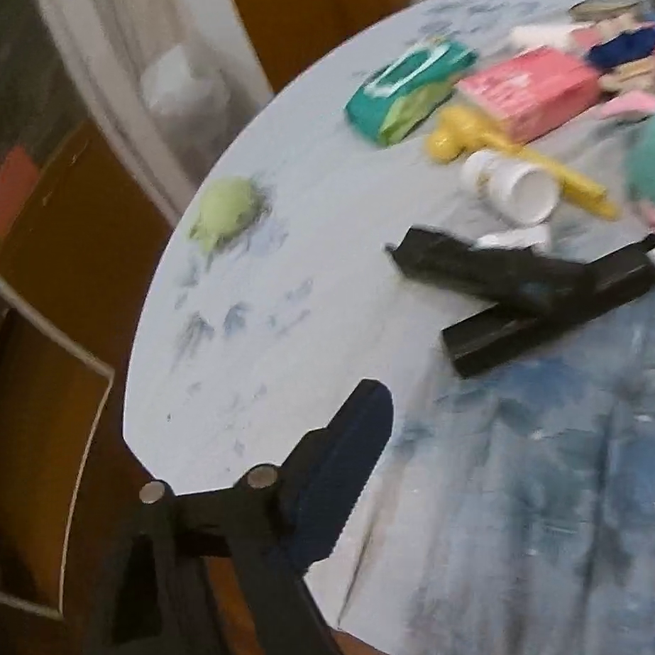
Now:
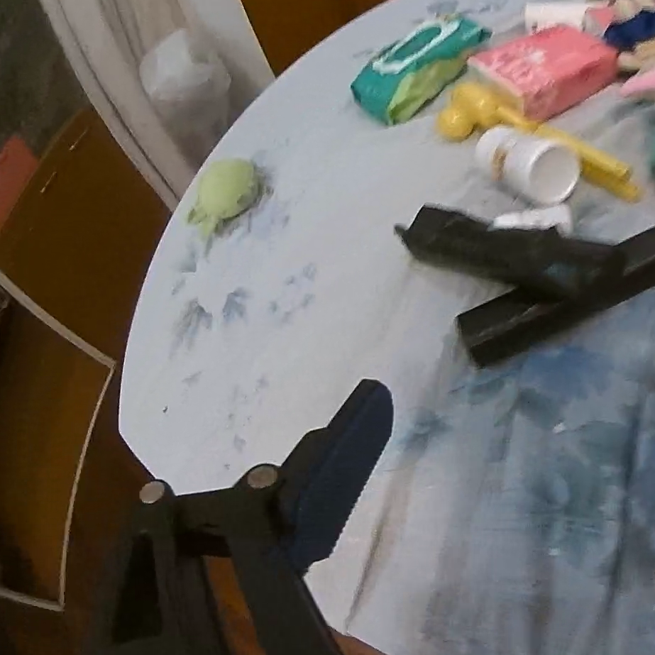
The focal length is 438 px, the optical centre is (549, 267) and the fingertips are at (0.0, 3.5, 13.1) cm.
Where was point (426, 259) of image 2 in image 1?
[415, 277]
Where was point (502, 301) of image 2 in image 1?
[485, 317]
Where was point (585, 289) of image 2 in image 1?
[557, 307]
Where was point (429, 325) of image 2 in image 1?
[417, 338]
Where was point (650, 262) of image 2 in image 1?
[623, 280]
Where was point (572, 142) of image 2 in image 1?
[551, 165]
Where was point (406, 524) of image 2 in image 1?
[394, 526]
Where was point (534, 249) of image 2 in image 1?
[512, 268]
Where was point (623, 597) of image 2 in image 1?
[597, 595]
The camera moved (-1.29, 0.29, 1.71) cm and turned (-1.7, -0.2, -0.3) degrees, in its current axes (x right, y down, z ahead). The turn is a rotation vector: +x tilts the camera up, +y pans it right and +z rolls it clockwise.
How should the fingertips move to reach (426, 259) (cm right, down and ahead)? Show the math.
Same point in image 1: (415, 277)
Lens distortion: small
Without the rotation = (415, 277) rotated by (1.7, 0.2, 0.3) degrees = (417, 263)
Disparity in x = 417 - 426 = -9 px, too small to triangulate
Depth by eye: about 29.3 cm
Right of the camera: about -8.4 cm
Down from the camera: about -0.5 cm
From the fingertips = (right, down, depth) - fingertips = (-8.4, -0.5, 29.3) - (0.0, 3.5, 13.1) = (-8.4, -4.0, 16.2) cm
Between the fingers? no
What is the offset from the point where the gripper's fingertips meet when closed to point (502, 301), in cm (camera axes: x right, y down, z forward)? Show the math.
Same point in image 1: (485, 317)
Lens distortion: too large to triangulate
Depth by eye: about 26.2 cm
Right of the camera = (x - centre x) * depth / focal length = (502 - 549) * 26.2 / 438 = -2.8 cm
Down from the camera = (y - centre y) * depth / focal length = (301 - 267) * 26.2 / 438 = 2.0 cm
From the fingertips = (right, down, depth) - fingertips = (-2.8, 2.0, 26.2) - (0.0, 3.5, 13.1) = (-2.8, -1.5, 13.1) cm
Between the fingers? no
